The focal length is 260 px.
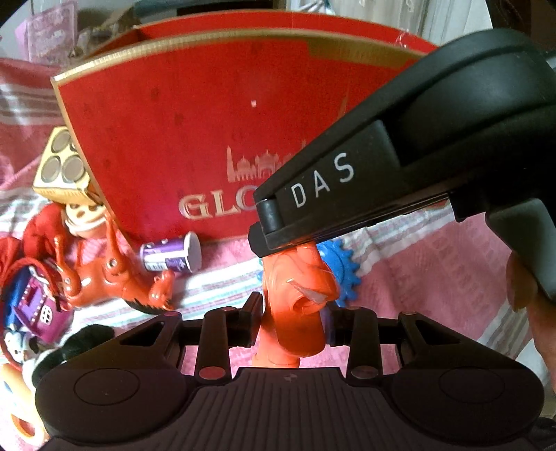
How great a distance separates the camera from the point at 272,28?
0.326m

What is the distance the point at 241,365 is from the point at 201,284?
109 mm

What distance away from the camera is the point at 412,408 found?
0.044 meters

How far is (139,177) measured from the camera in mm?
218

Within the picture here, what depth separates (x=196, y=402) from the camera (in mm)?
48

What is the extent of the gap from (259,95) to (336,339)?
18.6 centimetres

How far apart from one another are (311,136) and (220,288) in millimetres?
200

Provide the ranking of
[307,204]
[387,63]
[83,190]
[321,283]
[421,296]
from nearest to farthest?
[307,204]
[321,283]
[387,63]
[83,190]
[421,296]

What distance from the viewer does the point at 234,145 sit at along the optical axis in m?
0.226

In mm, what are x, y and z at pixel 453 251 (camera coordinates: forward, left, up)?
(356, -263, -26)

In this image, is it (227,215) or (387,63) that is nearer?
(387,63)

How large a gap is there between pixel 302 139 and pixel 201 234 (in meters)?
0.169

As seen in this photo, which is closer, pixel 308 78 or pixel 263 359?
pixel 263 359

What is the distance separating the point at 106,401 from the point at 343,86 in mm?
249

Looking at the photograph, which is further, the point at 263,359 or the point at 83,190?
the point at 83,190

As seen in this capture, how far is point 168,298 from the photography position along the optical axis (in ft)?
0.865

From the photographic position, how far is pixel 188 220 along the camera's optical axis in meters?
0.286

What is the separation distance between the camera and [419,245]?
0.358 metres

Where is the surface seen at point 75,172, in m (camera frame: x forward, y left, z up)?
(0.238, 0.270, 0.080)

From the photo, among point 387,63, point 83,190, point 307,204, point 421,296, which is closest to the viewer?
point 307,204

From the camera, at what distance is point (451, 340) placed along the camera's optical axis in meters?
0.070

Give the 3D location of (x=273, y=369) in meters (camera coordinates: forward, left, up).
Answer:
(0.063, 0.004, -0.036)

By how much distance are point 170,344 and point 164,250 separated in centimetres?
22.7
